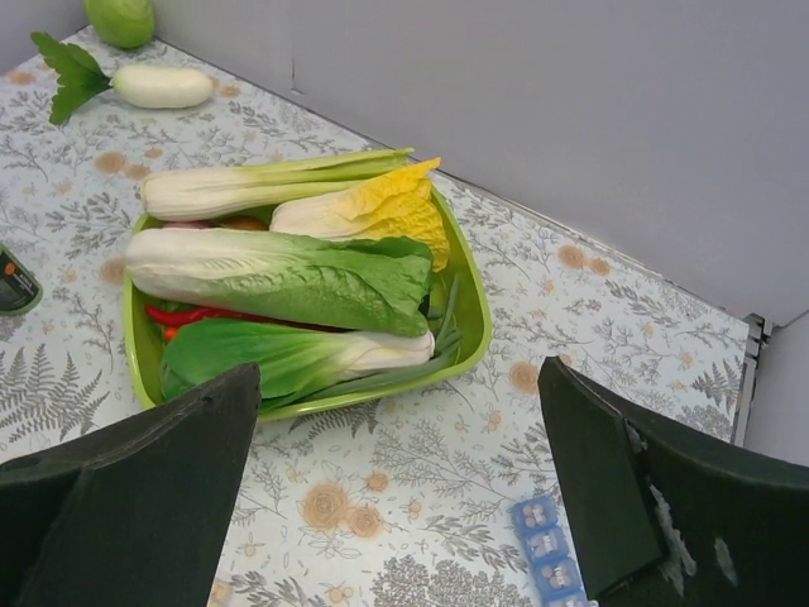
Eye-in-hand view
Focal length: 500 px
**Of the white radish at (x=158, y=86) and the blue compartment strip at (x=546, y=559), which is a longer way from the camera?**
It's the white radish.

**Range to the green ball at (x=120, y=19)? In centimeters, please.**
Estimated at 73.2 centimeters.

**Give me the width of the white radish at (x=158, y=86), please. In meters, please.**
I'd estimate 0.056 meters.

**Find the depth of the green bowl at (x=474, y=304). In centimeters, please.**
Close to 53.4 centimeters.

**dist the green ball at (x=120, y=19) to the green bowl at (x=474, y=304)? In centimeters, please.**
Approximately 68.5 centimeters.

